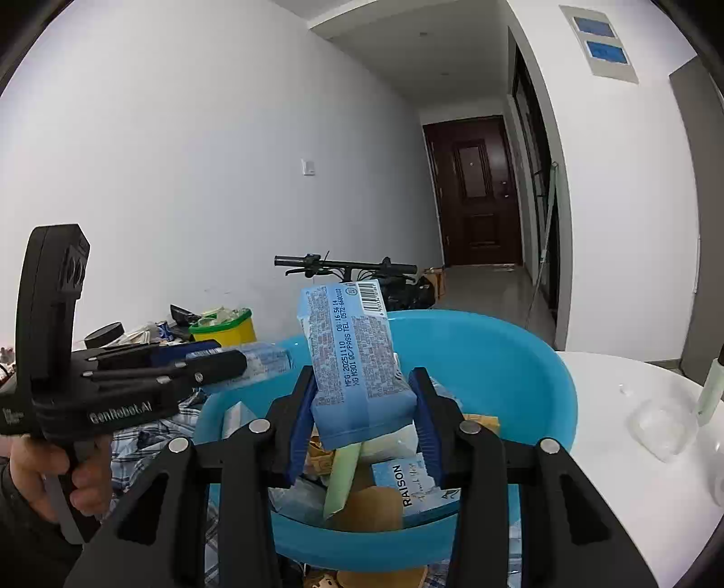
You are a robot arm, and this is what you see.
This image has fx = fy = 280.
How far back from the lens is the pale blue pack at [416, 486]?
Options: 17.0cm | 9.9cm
17.0cm
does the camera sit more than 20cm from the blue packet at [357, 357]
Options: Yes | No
No
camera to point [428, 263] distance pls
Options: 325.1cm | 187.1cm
325.1cm
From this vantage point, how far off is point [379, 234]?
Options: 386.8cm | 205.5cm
205.5cm
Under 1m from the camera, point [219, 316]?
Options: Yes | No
Yes
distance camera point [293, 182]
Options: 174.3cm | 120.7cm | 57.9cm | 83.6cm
120.7cm
